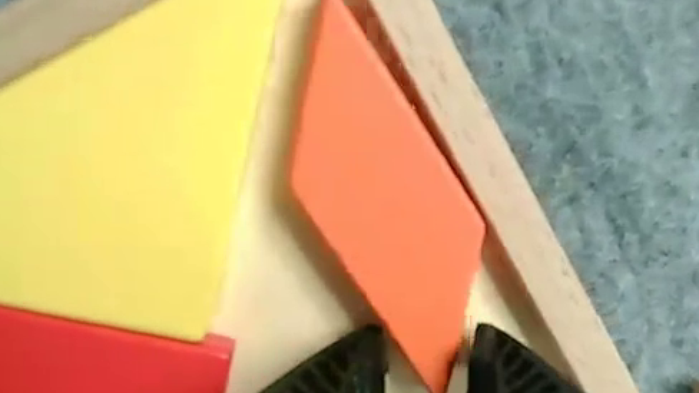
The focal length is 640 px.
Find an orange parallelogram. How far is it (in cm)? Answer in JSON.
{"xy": [377, 187], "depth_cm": 11.1}
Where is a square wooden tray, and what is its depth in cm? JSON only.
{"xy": [449, 111], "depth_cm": 11.3}
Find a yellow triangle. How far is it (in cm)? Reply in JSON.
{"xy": [113, 181], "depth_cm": 10.2}
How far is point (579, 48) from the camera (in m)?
0.124
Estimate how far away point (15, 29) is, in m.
0.097
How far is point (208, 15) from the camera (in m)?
0.102
